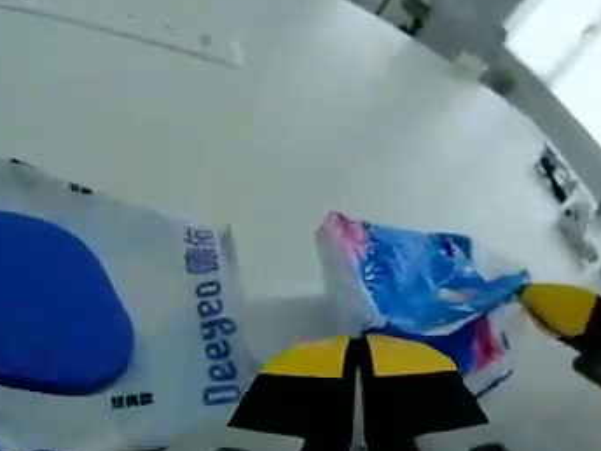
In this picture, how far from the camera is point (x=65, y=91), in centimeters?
It's about 20.4 cm away.
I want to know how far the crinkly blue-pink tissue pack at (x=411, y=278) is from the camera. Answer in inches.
The camera is 6.1 in from the crinkly blue-pink tissue pack at (x=411, y=278).
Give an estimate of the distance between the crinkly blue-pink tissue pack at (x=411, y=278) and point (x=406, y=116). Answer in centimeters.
About 39.4 cm, straight-line.
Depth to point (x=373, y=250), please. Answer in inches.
Looks like 6.1 in.
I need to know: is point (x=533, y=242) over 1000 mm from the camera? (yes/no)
No.
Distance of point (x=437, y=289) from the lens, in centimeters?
Looks like 15.7 cm.
